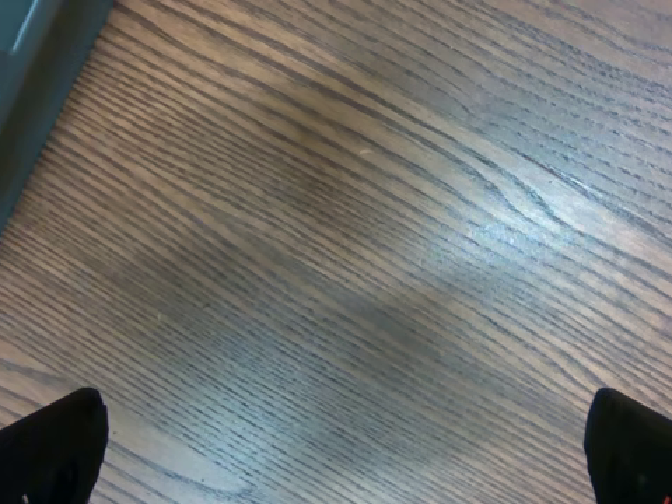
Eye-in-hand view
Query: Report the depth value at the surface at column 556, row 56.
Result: 0.16 metres
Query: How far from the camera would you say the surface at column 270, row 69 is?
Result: 0.17 metres
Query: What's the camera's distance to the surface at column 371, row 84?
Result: 0.16 metres
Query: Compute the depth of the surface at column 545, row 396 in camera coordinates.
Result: 0.17 metres
